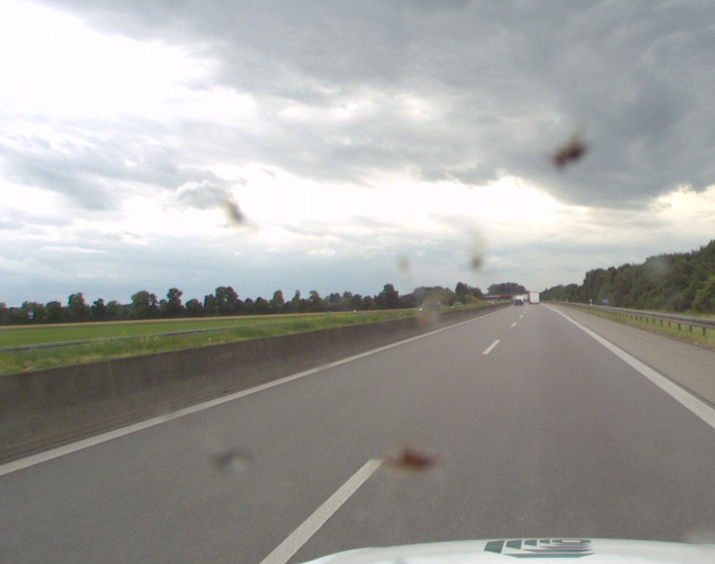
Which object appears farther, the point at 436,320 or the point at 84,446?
the point at 436,320

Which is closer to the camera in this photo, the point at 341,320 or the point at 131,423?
the point at 131,423

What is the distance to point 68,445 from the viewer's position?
843 centimetres

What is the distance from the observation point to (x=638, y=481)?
4.96 metres

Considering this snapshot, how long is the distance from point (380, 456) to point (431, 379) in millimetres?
6252

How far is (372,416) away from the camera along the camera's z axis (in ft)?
29.6

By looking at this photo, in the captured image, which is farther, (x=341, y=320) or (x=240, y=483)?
(x=341, y=320)

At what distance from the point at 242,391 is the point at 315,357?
14.8 feet

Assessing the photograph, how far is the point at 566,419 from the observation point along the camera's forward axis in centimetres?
775

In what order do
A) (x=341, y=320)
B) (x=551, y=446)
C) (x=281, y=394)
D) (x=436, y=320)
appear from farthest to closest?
1. (x=436, y=320)
2. (x=341, y=320)
3. (x=281, y=394)
4. (x=551, y=446)

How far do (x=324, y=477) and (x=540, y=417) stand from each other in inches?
130

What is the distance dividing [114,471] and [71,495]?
0.71m

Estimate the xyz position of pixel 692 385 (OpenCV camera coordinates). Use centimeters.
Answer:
(560, 173, 995)

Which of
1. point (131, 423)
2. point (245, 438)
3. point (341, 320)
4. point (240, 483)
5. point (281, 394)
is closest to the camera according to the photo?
point (240, 483)

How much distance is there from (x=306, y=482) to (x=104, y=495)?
5.19 ft

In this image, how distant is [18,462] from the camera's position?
7620 mm

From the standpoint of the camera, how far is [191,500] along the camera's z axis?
5638 millimetres

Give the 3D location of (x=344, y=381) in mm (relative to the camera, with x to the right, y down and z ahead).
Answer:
(-132, 1927, 13123)

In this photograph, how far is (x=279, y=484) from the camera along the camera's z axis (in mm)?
5860

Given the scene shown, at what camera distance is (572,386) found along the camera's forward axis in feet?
35.0

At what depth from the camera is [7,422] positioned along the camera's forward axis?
812cm

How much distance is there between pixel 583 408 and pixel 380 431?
286 centimetres

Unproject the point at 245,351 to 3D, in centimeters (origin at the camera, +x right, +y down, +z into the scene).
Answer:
(-200, 134, 1367)
